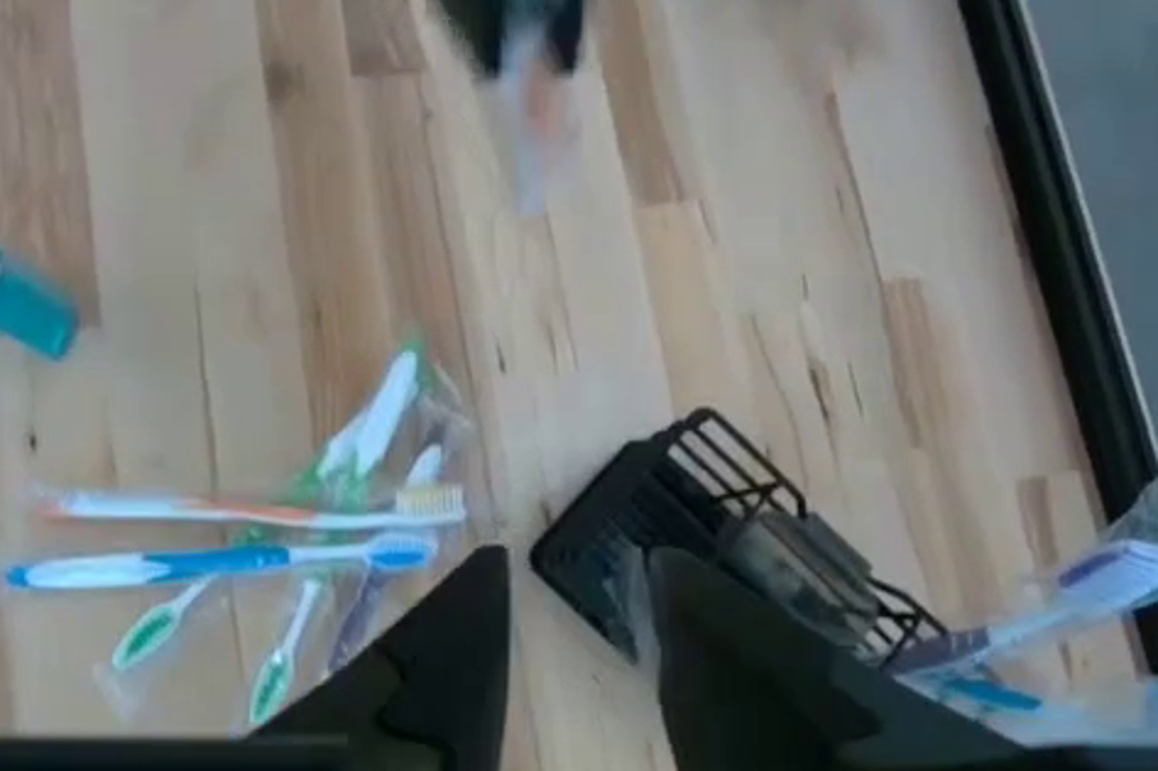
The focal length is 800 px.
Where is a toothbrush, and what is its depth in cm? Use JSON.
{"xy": [397, 551], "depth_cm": 33.7}
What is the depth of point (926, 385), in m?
0.421
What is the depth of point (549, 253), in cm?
40.2
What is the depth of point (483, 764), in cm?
8.0
